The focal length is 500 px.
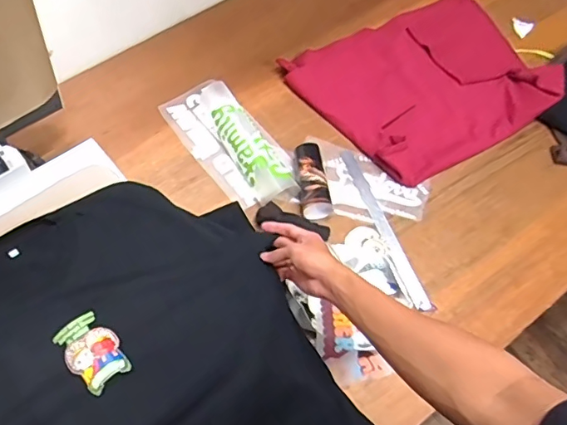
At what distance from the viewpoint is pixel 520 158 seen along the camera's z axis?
41.51 inches

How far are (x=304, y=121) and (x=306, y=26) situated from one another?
0.246 m

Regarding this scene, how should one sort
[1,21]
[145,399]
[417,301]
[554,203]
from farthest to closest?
[554,203] → [417,301] → [145,399] → [1,21]

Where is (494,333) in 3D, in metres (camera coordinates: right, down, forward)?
(0.351, 0.210, 0.881)

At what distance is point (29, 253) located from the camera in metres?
0.693

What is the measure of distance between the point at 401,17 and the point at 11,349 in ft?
3.420

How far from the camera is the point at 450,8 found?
4.123 feet

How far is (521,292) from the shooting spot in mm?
910

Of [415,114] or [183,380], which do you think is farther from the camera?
[415,114]

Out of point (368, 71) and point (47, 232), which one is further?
point (368, 71)

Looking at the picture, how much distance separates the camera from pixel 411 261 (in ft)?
2.992

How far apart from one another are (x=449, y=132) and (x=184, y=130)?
0.517 metres

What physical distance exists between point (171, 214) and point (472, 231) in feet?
1.837

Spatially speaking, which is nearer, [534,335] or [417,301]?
[417,301]

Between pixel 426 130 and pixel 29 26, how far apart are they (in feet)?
2.351

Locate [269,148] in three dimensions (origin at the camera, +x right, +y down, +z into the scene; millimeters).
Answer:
(-30, -108, 909)

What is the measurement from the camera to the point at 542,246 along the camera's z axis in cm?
97.7

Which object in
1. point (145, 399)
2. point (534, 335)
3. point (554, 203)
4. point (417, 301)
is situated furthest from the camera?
point (534, 335)

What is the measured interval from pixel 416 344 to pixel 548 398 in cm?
13.6

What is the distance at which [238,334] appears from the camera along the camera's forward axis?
2.382 feet

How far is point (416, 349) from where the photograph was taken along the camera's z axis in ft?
1.747

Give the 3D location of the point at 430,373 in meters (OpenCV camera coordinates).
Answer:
(0.145, 0.164, 0.510)

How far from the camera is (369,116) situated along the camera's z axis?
40.96 inches
